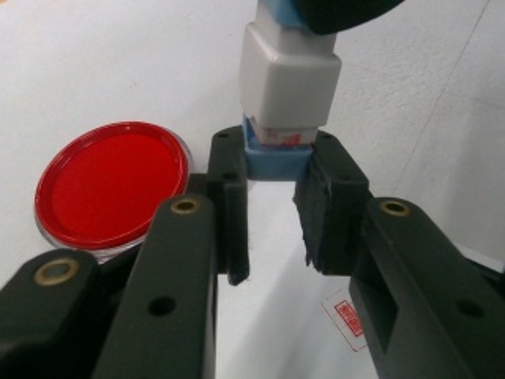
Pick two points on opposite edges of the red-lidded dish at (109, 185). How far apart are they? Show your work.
Physical size ~ 7.7 cm
Edges: (56, 244), (160, 126)
Apparent size = sqrt((160 - 56)**2 + (244 - 126)**2) = 157 px
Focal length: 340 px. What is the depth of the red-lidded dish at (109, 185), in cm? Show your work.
Depth = focal length * physical size / apparent size = 340 * 7.7 / 157 = 16.7 cm
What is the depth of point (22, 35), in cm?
28.8
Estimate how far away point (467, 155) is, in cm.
17.6
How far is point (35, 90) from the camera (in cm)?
24.2
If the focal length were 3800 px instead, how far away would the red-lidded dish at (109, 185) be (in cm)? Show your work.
Depth = focal length * physical size / apparent size = 3800 * 7.7 / 157 = 186.4 cm
